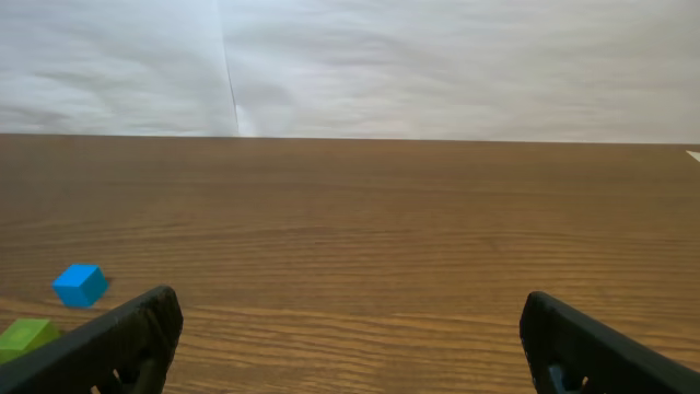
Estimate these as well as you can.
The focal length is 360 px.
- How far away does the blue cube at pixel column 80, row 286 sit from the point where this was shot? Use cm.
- 31.0 centimeters.
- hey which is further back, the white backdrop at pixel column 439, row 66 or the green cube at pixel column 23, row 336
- The white backdrop.
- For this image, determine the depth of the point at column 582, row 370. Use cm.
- 7.3 centimeters.
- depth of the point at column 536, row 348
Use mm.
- 90 millimeters.
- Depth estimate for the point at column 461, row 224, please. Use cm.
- 42.2 centimeters.
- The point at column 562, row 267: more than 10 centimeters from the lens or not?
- Yes.
